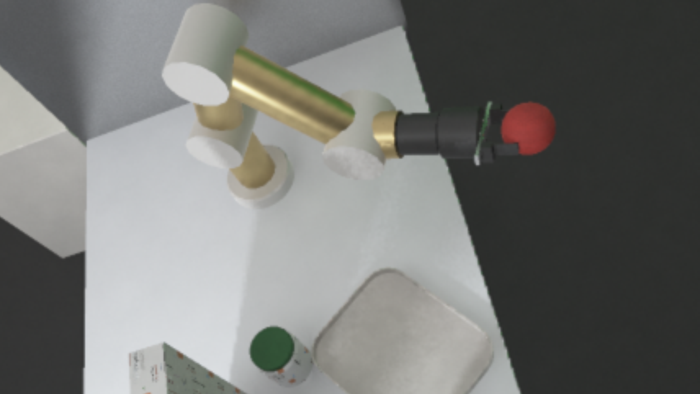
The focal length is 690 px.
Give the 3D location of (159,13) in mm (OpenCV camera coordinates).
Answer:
(-363, -346, 1341)

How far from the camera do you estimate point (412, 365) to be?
1098 millimetres

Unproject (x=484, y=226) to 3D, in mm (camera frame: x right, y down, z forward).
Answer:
(366, 82, 1879)

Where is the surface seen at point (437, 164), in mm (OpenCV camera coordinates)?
(161, -58, 1281)

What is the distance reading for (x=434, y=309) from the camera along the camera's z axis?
44.70 inches

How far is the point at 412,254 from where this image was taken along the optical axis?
47.31 inches

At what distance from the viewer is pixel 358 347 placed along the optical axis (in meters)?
1.139

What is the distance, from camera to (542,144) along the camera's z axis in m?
1.018

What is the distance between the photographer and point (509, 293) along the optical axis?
5.786ft

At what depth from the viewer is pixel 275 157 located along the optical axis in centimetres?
135.3

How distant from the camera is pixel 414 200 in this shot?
1.256m

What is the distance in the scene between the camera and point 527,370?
1653 mm
